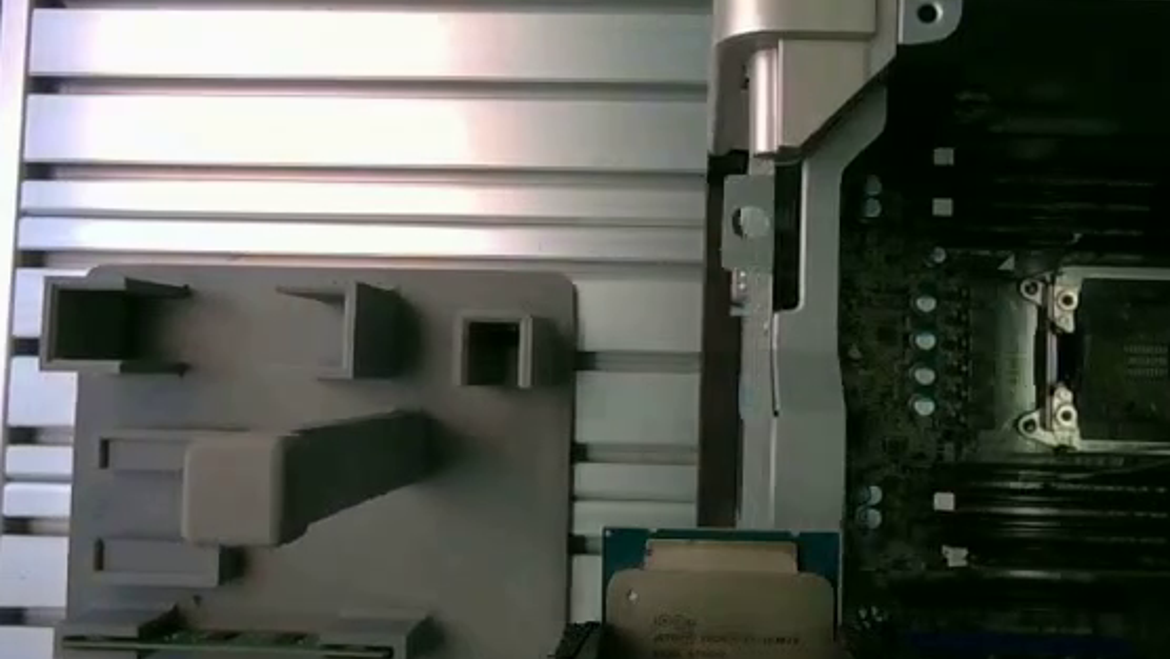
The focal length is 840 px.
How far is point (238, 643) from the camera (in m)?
0.337
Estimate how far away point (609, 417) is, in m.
0.362
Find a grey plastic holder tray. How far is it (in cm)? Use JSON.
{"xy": [320, 506], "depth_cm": 25.2}
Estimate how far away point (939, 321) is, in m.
0.340
